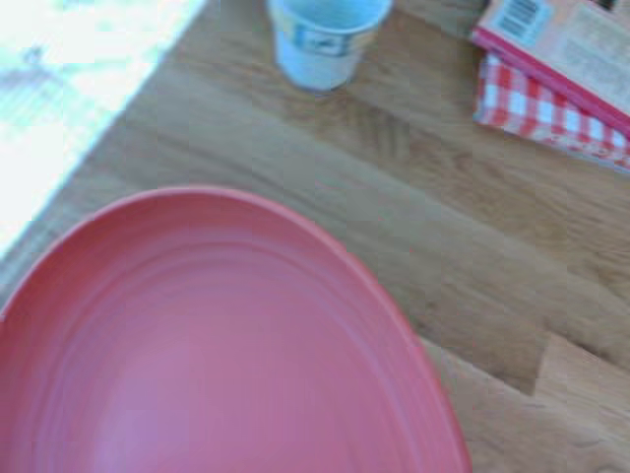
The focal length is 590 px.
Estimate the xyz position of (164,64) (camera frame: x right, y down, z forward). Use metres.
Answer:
(-0.120, -0.133, 0.452)

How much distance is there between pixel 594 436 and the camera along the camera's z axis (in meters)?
0.401

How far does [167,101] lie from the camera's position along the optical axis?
44.0 centimetres

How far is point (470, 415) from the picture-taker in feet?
1.281

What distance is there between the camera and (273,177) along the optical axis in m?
0.430

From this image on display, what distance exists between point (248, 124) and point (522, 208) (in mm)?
220

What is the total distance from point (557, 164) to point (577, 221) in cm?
5.1

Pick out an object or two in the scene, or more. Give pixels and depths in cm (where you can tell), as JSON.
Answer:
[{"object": "small white cup", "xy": [323, 36], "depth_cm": 39.6}, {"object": "plate", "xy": [207, 346]}]

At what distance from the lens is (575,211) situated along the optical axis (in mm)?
468

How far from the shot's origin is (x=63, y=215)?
0.392m

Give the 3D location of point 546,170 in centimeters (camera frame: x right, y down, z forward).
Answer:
(18.0, -5.5, 47.8)

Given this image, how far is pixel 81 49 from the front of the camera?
44.6cm

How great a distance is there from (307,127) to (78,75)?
0.172 meters

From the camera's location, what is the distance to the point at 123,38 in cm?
45.5

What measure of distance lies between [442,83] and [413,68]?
2.7cm
